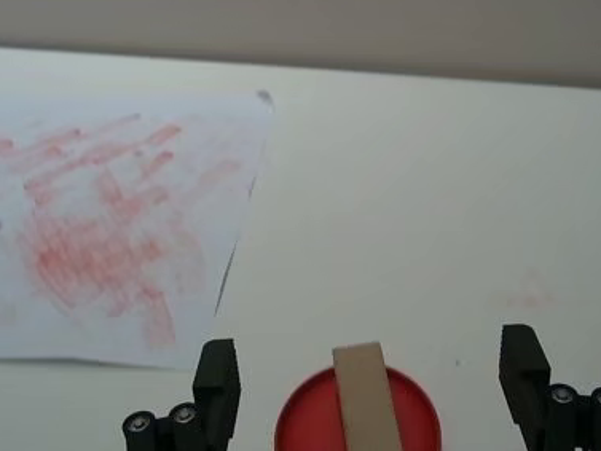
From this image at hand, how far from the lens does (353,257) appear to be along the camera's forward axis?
32.3 centimetres

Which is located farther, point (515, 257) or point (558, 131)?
point (558, 131)

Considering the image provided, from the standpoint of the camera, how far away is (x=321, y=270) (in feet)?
1.045

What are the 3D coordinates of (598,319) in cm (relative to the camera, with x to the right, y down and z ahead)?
(13.7, 4.3, 28.1)

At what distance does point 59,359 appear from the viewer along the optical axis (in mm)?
296

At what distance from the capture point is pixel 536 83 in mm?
412

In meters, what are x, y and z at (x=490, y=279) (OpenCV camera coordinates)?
(0.093, 0.027, 0.303)

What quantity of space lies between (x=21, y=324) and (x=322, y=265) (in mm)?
146

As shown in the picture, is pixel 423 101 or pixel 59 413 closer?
pixel 59 413

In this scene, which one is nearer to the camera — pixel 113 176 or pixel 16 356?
pixel 16 356

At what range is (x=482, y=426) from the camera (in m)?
0.252

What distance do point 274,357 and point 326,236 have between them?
0.250ft

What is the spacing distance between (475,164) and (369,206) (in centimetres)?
7.0

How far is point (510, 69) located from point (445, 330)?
0.694 ft

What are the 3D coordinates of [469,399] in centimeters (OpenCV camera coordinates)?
(7.1, 7.2, 26.1)

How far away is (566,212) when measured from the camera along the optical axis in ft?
1.074

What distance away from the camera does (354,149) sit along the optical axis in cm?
38.0

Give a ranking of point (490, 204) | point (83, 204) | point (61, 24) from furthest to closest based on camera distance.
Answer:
point (61, 24) → point (83, 204) → point (490, 204)

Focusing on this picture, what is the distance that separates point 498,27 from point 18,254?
314mm

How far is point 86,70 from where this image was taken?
0.466m

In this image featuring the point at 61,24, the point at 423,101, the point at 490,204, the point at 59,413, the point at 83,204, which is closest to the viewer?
the point at 59,413

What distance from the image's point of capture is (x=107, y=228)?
0.353 m

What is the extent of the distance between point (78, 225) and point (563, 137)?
0.285 metres
